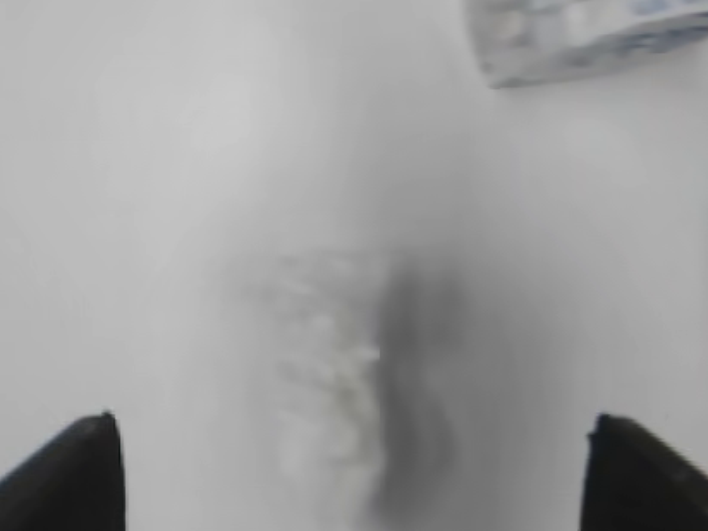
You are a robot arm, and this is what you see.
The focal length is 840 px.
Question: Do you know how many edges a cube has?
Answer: Twelve edges

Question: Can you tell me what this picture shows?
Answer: It shows a blurry, crumpled whitish item on a pale surface, with my dark gripper fingers at the bottom corners and part of a white and blue object at the top right.

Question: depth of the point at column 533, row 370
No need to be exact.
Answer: Roughly 32 cm from the viewpoint.

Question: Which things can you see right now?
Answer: I can see a crumpled whitish item, part of a white and blue object, a pale surface and my two dark gripper fingers.

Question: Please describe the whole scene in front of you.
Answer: I'm looking at a plain, pale surface with a crumpled whitish item lying on it and a soft shadow to its right. Part of a white and blue object comes into view at the top right. The two dark tips of my gripper show at the bottom corners, and the picture is quite blurry.

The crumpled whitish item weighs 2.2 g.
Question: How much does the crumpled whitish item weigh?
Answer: 2.2 g

